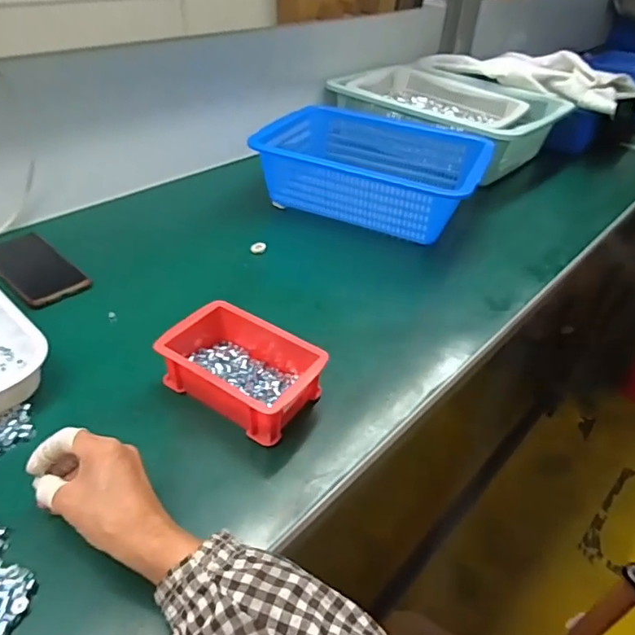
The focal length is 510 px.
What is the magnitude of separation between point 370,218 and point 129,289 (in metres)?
0.377

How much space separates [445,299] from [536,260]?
182 mm

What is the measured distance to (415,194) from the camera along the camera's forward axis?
2.427 feet

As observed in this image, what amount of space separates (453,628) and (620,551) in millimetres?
564

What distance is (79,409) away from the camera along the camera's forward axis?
49.5 centimetres

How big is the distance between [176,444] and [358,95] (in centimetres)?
85.4

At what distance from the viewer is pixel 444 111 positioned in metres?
1.173

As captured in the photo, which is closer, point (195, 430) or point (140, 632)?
point (140, 632)

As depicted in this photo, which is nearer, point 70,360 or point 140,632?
point 140,632

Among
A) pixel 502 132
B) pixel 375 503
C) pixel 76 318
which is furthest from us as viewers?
pixel 375 503

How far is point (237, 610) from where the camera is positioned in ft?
0.997

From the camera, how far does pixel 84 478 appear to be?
36.5 centimetres

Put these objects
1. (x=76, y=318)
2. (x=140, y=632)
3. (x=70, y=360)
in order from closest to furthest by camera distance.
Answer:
1. (x=140, y=632)
2. (x=70, y=360)
3. (x=76, y=318)

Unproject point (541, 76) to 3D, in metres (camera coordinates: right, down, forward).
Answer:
(0.485, -0.522, 1.111)

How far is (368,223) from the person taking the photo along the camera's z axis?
81.2cm

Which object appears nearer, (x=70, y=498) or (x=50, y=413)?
(x=70, y=498)

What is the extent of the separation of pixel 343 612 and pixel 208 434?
217mm

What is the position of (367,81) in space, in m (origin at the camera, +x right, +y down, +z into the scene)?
(0.114, -0.539, 1.169)

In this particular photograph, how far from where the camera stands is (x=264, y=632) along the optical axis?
0.298m

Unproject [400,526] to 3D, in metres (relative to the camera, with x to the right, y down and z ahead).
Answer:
(0.208, 0.527, 1.292)

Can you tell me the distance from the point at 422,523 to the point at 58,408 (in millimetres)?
1056

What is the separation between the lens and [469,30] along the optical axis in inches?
55.97

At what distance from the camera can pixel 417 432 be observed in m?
1.329
